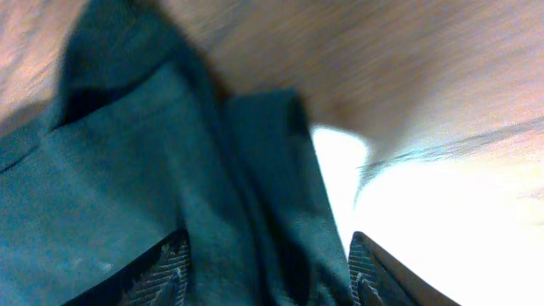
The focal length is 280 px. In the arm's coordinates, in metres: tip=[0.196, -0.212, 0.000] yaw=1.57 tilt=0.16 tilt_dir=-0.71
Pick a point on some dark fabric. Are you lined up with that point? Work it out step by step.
Dark fabric: at (170, 170)
Where the gripper would land: (270, 243)
Offset right in the image ≈ -0.034 m
Offset up in the image ≈ 0.025 m
Image right, in the arm's axes = (cos(yaw), sin(yaw)) = (cos(1.57), sin(1.57)) = (0.001, 1.000)
Image up, in the arm's axes = (-sin(yaw), cos(yaw)) = (-1.000, 0.001)
Move = offset right × image right + offset up × image up = -0.034 × (0.001, 1.000) + 0.025 × (-1.000, 0.001) = (-0.025, -0.034) m
New position = tip + move = (0.196, -0.212) + (-0.025, -0.034) = (0.171, -0.246) m
Length of the move = √((-0.025)² + (-0.034)²) = 0.042 m
Lined up (within 0.02 m)? 0.042 ≥ 0.02, so no
